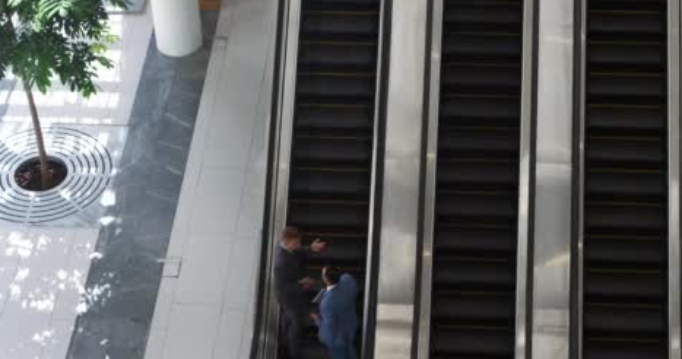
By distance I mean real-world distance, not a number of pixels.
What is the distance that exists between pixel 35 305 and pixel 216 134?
3.15 meters

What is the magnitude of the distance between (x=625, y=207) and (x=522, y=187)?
118cm

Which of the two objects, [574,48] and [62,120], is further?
[62,120]

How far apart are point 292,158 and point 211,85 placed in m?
3.50

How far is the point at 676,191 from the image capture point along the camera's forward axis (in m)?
12.1

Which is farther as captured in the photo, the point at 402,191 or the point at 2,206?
the point at 2,206

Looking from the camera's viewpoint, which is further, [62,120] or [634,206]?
[62,120]

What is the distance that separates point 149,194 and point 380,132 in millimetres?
3661

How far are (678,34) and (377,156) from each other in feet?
10.2

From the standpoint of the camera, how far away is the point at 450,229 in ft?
41.9

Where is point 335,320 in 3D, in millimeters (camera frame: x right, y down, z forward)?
(-49, 1180, 11116)

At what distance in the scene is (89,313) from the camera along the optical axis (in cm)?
1377

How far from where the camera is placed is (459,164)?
1299 centimetres

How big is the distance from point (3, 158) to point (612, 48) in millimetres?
7162

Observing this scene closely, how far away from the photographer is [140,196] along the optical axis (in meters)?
15.1

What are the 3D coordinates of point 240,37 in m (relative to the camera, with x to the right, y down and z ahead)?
(-1.30, -1.84, 17.12)

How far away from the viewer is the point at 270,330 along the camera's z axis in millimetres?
12257

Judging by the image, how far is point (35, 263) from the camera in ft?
47.0

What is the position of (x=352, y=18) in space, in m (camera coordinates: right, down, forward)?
(0.12, -1.71, 14.05)

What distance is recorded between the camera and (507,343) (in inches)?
482

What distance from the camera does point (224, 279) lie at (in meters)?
14.0
